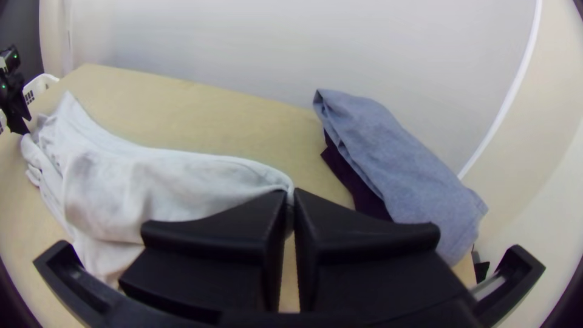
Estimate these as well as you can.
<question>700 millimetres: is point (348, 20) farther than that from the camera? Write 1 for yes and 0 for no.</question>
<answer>0</answer>
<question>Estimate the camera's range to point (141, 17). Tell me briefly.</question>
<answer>Maybe 434 millimetres.</answer>
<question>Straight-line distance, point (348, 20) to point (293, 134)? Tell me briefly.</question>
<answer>roughly 284 millimetres</answer>
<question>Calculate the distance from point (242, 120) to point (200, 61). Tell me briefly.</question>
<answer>Around 277 millimetres, point to point.</answer>
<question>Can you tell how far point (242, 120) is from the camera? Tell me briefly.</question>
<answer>Depth: 369 millimetres.</answer>
